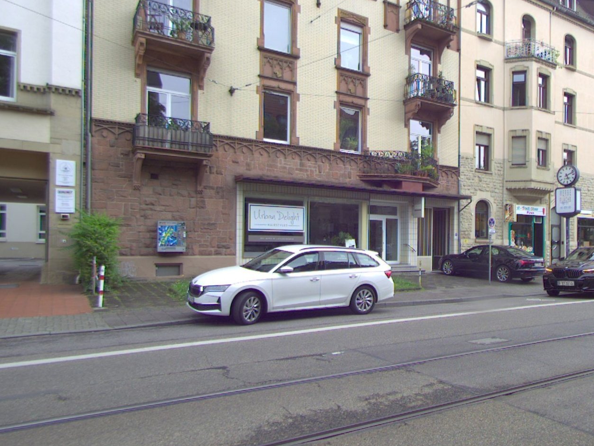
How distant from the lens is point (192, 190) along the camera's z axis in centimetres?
1742

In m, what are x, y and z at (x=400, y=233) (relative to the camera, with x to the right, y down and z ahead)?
(4.96, 0.50, 21.93)

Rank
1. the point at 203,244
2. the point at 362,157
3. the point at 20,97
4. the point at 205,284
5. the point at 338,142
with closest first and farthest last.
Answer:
the point at 205,284, the point at 20,97, the point at 203,244, the point at 362,157, the point at 338,142

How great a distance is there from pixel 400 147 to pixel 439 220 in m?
4.54

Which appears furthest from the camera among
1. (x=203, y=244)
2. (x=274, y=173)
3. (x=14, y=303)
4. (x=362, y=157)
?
(x=362, y=157)

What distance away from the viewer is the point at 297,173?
1921 centimetres

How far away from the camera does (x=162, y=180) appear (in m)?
17.0

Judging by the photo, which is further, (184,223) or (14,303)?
(184,223)

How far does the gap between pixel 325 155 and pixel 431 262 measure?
28.8 feet

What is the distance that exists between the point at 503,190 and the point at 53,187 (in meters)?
20.7

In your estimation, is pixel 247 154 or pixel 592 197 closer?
pixel 247 154

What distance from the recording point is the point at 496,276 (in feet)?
59.9

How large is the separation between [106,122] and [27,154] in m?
2.47

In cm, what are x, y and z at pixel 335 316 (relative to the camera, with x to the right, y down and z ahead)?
(81, 186, 966)

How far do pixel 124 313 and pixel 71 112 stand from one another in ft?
27.3

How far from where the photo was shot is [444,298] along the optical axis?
1284 cm

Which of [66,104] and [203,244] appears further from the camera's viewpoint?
[203,244]

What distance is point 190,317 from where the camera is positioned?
32.2 ft

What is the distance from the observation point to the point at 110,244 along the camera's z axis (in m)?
14.6

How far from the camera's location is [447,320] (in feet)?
28.4

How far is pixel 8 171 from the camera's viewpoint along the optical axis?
15756 mm

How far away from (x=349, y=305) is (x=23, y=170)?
38.0ft

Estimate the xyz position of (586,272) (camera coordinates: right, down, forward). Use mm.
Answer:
(9022, 1480, 13516)
